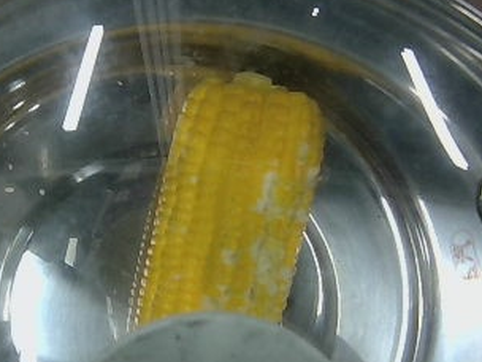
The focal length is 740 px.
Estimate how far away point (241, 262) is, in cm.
23.4
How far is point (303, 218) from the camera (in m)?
0.243
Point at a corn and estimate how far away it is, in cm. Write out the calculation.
Position in the image: (235, 199)
Edges: (158, 189), (303, 225)
Apparent size = √((303 - 158)² + (225 - 189)²) = 149 px
Actual size ≈ 4.9 cm
Distance = focal length · actual size / apparent size = 740 · 4.9 / 149 = 24.3 cm
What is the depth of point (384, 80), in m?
0.208
